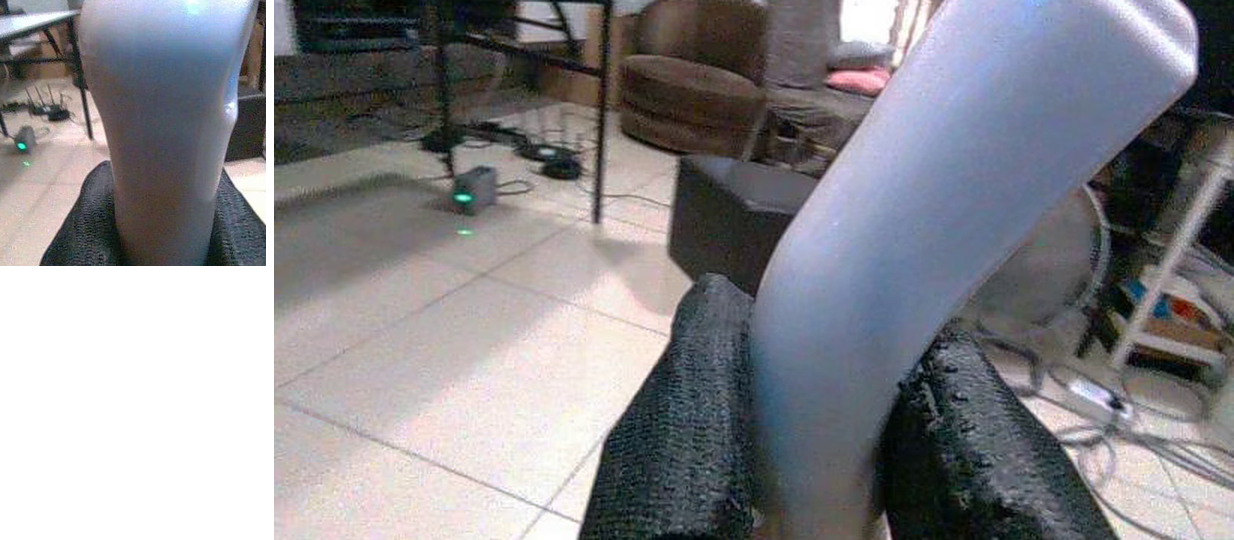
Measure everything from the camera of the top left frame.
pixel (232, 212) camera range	6.5 centimetres
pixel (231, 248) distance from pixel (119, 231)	2.1 centimetres
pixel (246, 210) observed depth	6.6 centimetres
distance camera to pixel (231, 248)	5.9 centimetres
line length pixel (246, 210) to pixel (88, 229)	3.2 centimetres
